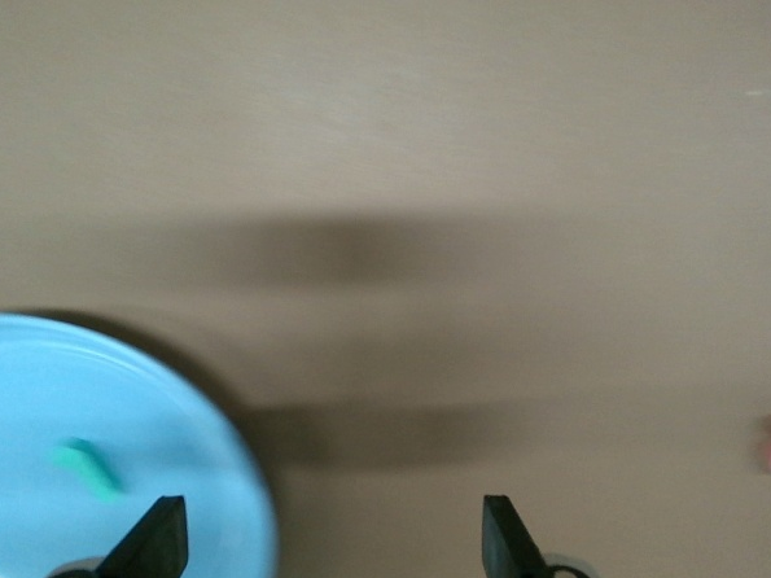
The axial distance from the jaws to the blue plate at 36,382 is 4.6 centimeters.
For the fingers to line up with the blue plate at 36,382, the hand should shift 12.8 centimeters left.
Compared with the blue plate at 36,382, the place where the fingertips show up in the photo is lower.
